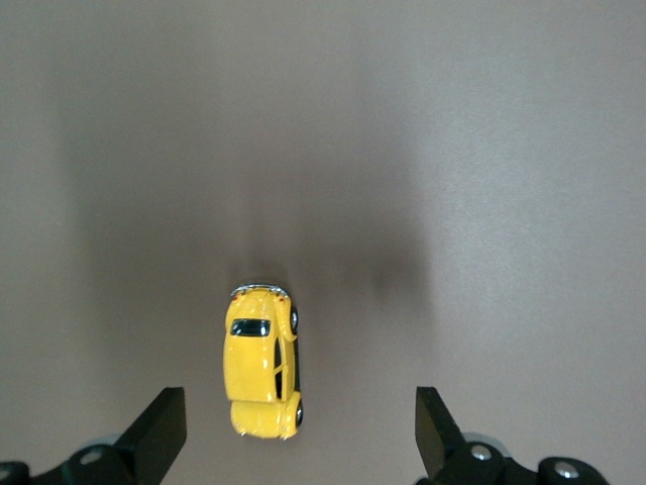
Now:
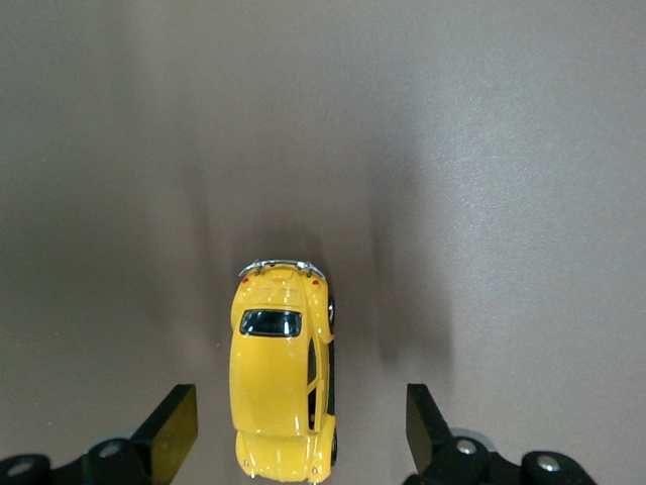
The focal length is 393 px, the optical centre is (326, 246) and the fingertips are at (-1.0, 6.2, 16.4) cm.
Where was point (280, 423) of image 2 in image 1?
[257, 395]
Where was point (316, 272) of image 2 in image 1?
[282, 293]
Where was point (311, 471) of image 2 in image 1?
[281, 430]
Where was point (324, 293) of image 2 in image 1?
[287, 307]
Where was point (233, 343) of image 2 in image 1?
[226, 341]
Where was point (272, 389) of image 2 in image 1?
[252, 372]
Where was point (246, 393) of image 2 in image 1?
[235, 376]
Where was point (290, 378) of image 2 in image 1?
[263, 365]
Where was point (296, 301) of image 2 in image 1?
[267, 313]
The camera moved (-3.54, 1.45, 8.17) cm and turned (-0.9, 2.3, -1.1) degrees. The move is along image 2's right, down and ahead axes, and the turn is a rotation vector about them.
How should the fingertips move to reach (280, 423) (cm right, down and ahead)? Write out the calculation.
Same point in image 1: (257, 395)
Lens distortion: small
With the camera's turn undone = (257, 395) rotated by (0.9, -2.3, 1.1) degrees = (238, 388)
Shift in x = 238 − 280 = -42 px
Pixels from centre = 238 − 326 = -88 px
Depth = (focal length × move right − pixels from centre × move ahead) ÷ shift = (393 × (-3.54) − (-88) × 8.17) ÷ (-42) = (-1391.22 − (-718.96)) ÷ (-42) = -672.26 ÷ (-42) = 16.0 cm
Right of the camera = (x − centre x) × depth ÷ focal length = (280 − 326) × 16.0 ÷ 393 = -1.9 cm
Down from the camera = (y − centre y) × depth ÷ focal length = (423 − 246) × 16.0 ÷ 393 = 7.2 cm
From the fingertips = (right, down, depth) − fingertips = (-1.9, 7.2, 16.0) − (-1.0, 6.2, 16.4) = (-0.9, 1.0, -0.4) cm
If I closed now, would that point be between the fingertips? yes
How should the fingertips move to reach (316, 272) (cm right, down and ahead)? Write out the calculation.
Same point in image 1: (282, 293)
Lens distortion: small
With the camera's turn undone = (282, 293) rotated by (0.9, -2.3, 1.1) degrees = (265, 286)
Shift in x = 265 − 316 = -51 px
Pixels from centre = 265 − 326 = -61 px
Depth = (focal length × move right − pixels from centre × move ahead) ÷ shift = (393 × (-3.54) − (-61) × 8.17) ÷ (-51) = (-1391.22 − (-498.37)) ÷ (-51) = -892.85 ÷ (-51) = 17.5 cm
Right of the camera = (x − centre x) × depth ÷ focal length = (316 − 326) × 17.5 ÷ 393 = -0.4 cm
Down from the camera = (y − centre y) × depth ÷ focal length = (272 − 246) × 17.5 ÷ 393 = 1.2 cm
From the fingertips = (right, down, depth) − fingertips = (-0.4, 1.2, 17.5) − (-1.0, 6.2, 16.4) = (0.6, -5.0, 1.1) cm
If I closed now, would that point be between the fingertips? no
